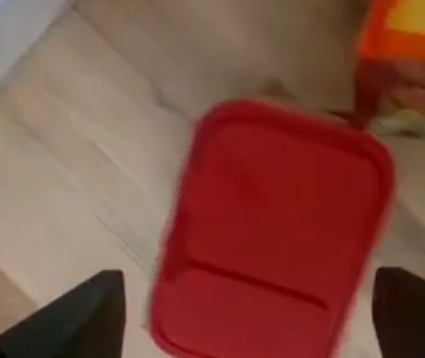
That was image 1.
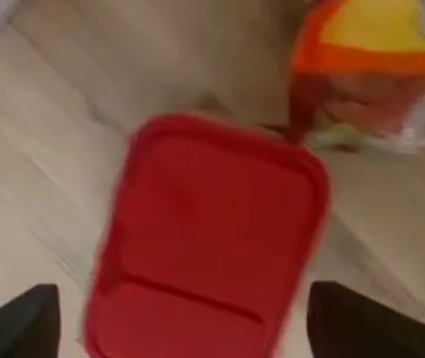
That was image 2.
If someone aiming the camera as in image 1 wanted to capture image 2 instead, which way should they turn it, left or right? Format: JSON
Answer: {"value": "right"}
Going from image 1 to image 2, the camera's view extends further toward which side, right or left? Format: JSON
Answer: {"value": "right"}
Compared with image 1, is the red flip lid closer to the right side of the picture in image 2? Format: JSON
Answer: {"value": "no"}
